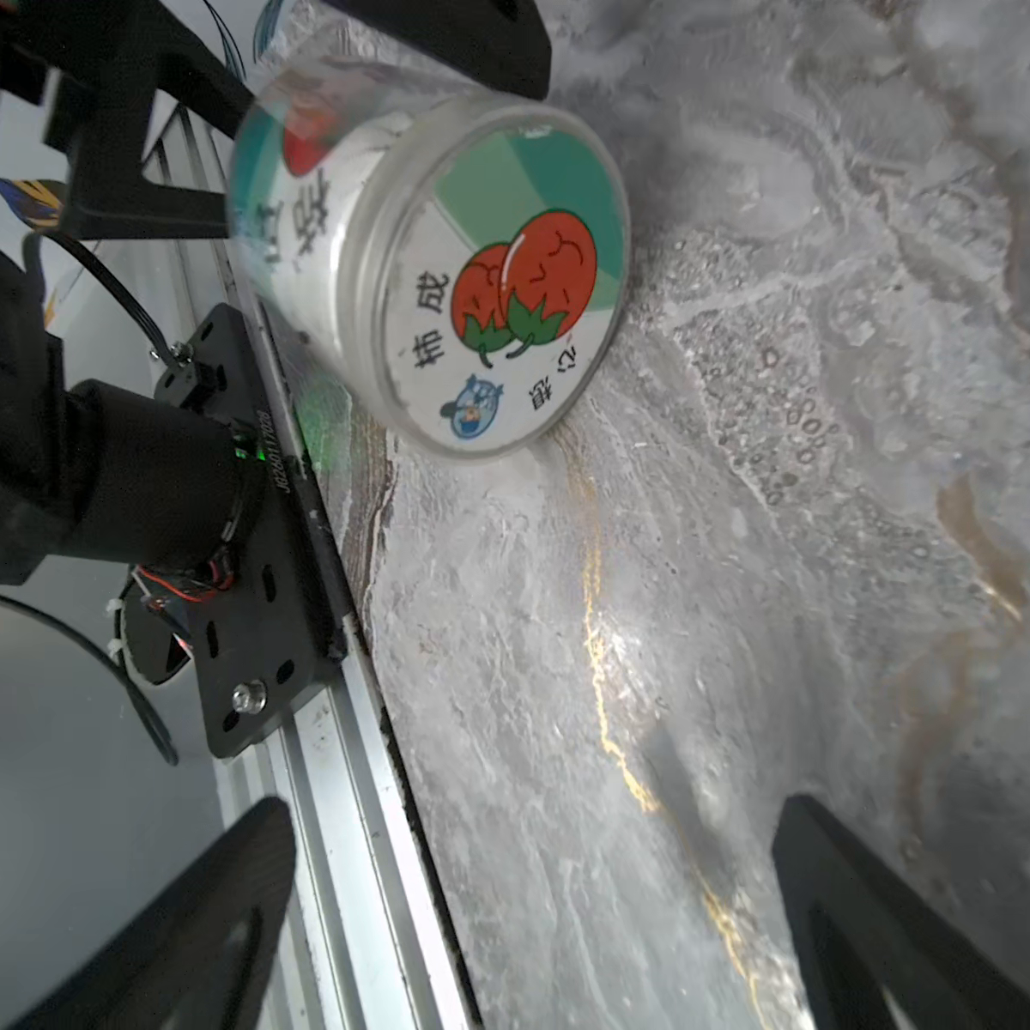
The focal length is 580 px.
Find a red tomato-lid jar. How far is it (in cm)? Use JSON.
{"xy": [426, 202], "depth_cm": 11.4}
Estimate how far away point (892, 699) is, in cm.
12.3
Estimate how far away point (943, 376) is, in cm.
12.9
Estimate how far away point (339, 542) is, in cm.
22.2
